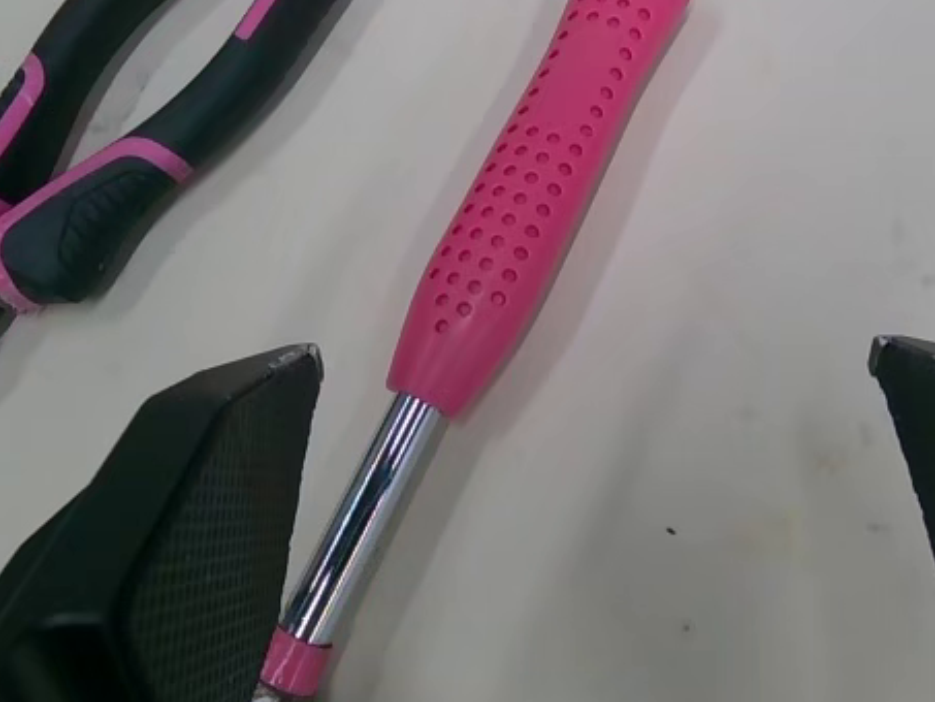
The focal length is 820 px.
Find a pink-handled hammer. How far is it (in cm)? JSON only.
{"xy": [529, 184], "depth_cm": 14.8}
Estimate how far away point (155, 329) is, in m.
0.166
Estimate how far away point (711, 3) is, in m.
0.172
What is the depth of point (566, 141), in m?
0.151
